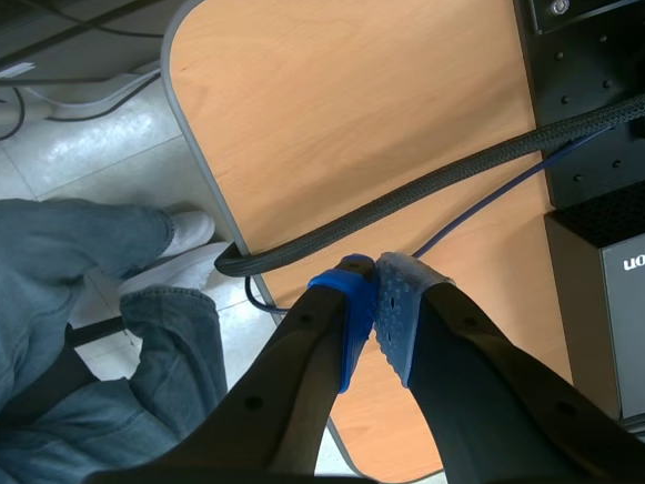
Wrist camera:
Tell me whether the spot at (344,401) is closer to the camera than the wooden desk @ (343,124).
No
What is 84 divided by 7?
12
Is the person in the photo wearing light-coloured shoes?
Yes, they are.
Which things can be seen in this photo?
A wood-topped table, black and blue cables, gripper fingers, dark metal equipment, and a person's legs and shoes on a tiled floor.
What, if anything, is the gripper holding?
It doesn't appear to be holding anything; its two fingertips are closed together.
